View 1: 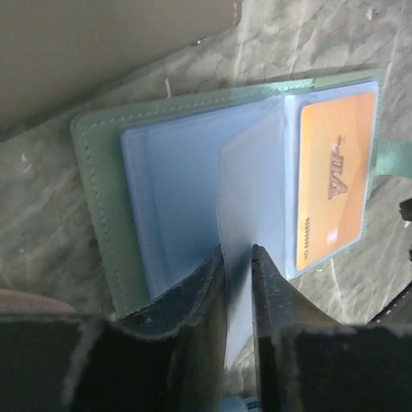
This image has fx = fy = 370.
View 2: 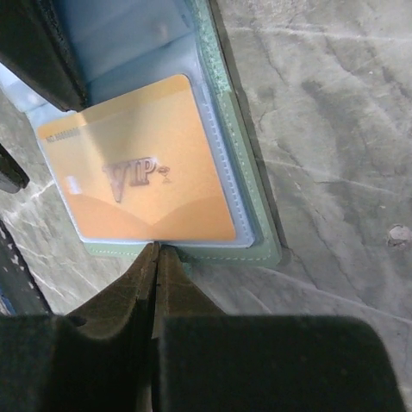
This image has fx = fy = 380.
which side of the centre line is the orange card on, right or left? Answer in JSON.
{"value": "left"}

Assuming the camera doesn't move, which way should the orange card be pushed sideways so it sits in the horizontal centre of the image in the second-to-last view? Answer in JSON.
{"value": "left"}

